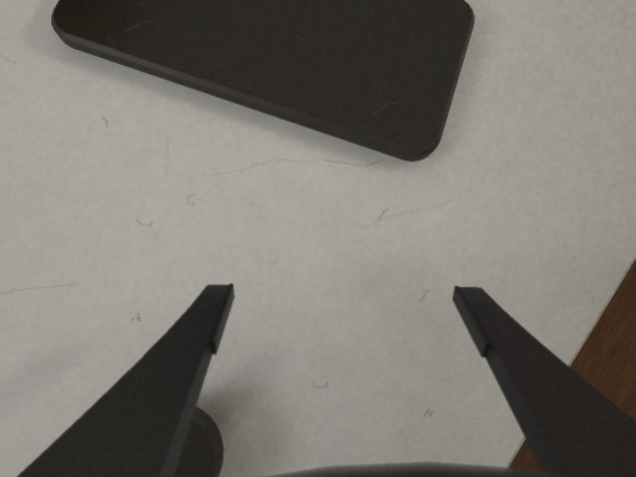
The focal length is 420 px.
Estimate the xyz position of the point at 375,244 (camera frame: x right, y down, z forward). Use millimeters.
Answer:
(21, 2, 153)

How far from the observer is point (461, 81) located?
171 millimetres

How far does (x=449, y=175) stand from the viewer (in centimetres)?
16.1

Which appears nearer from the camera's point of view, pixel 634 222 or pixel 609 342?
pixel 634 222

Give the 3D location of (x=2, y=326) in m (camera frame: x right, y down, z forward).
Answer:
(-0.104, 0.029, 0.138)

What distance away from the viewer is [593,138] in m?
0.169

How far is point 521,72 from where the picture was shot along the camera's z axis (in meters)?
0.174

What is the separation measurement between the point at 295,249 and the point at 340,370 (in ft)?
0.145

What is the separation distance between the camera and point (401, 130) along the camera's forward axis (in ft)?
0.508

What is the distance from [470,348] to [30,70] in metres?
0.193

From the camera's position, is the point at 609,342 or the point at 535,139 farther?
the point at 609,342

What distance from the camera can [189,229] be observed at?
5.88 inches

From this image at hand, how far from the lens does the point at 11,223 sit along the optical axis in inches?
5.73

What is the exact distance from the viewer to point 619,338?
696mm

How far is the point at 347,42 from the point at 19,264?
143 mm

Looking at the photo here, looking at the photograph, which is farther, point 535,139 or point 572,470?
point 535,139

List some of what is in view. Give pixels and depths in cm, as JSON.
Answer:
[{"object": "phone", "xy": [284, 41], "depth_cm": 16.0}]

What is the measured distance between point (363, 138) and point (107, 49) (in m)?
0.101
